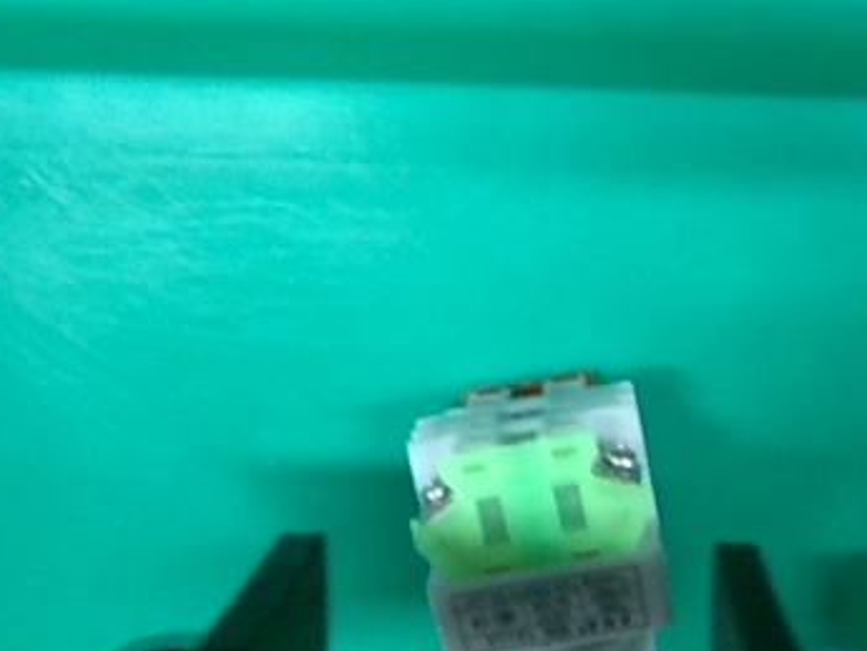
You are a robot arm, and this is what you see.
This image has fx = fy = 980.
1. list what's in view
green and white block with screws, dark gripper tips, teal surface
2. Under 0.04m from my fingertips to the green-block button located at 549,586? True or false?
True
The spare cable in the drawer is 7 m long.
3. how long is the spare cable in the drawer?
The spare cable is 7 m long.
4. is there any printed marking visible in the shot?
Yes, there's a blurry printed label near the bottom.
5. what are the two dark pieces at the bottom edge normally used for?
grasping objects
